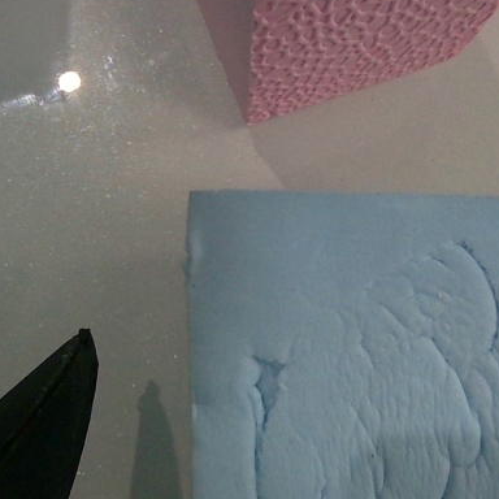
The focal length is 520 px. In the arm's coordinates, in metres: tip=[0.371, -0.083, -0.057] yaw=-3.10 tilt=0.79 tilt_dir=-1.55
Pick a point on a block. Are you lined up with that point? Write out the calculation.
Block: pixel (416, 352)
Where the gripper would land if it went straight down: (292, 325)
Offset right in the picture ≈ 0.011 m
Offset up in the picture ≈ -0.005 m
Picture right, in the arm's axes = (cos(yaw), sin(yaw)) = (cos(-3.10), sin(-3.10)) = (-0.999, -0.042)
Picture up, in the arm's axes = (-sin(yaw), cos(yaw)) = (0.042, -0.999)
Move = offset right × picture right + offset up × picture up = 0.011 × (-0.999, -0.042) + (-0.005) × (0.042, -0.999) = (-0.011, 0.005) m
Goal = tip + move = (0.371, -0.083) + (-0.011, 0.005) = (0.360, -0.078) m
Distance to move = √((-0.011)² + 0.005²) = 0.012 m
Lined up (within 0.02 m)? 0.012 < 0.02, so yes
